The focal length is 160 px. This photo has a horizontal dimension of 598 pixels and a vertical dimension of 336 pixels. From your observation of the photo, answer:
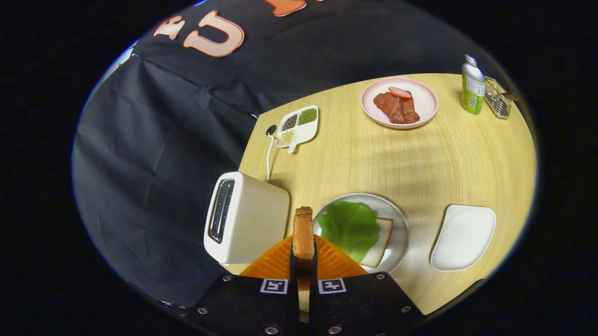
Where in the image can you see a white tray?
(462, 237)

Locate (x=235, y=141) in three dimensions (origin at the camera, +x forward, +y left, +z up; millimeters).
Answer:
(968, 412, 199)

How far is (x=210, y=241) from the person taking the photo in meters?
0.249

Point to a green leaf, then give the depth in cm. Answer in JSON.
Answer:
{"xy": [349, 227], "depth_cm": 26.1}

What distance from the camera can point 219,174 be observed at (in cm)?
91.5

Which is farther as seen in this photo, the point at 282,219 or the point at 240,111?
the point at 240,111

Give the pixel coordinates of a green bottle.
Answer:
(472, 85)

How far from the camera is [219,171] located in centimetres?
91.7

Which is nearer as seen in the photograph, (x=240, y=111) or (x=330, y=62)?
(x=330, y=62)

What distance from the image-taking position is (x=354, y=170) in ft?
1.113

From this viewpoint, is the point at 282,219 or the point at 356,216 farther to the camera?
the point at 282,219

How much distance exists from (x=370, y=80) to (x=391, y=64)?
0.116 m

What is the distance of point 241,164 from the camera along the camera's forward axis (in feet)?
2.119

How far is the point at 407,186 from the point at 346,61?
19.82 inches

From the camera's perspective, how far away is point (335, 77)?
527 mm

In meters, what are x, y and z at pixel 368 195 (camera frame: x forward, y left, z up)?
(0.274, -0.129, -0.058)

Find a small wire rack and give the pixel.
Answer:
(498,99)

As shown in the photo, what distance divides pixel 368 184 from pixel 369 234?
0.387 ft

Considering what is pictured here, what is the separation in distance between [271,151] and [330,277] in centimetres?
50.9

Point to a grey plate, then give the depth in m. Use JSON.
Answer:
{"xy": [401, 224], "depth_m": 0.215}

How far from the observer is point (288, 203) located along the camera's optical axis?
40.0 cm

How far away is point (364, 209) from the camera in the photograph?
26.3 cm

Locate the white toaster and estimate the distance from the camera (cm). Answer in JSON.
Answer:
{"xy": [245, 218], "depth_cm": 27.4}
